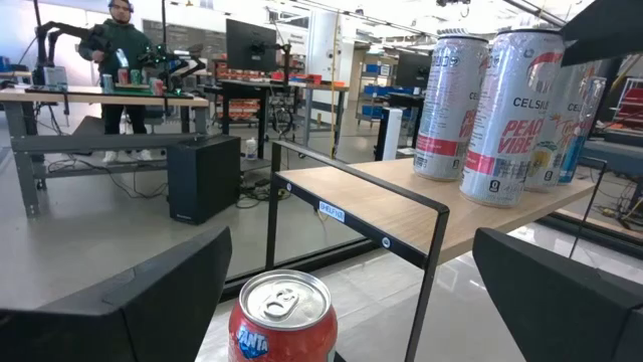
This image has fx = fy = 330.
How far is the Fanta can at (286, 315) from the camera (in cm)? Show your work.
Real size ≈ 6.1 cm
Opposite edges: (230, 315), (336, 315)
Size in the image = 336 − 230 = 106 px
Distance = focal length × real size / size in the image = 330 × 6.1 / 106 = 19.0 cm
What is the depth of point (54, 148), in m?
2.089
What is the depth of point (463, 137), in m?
0.371
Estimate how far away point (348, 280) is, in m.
0.439
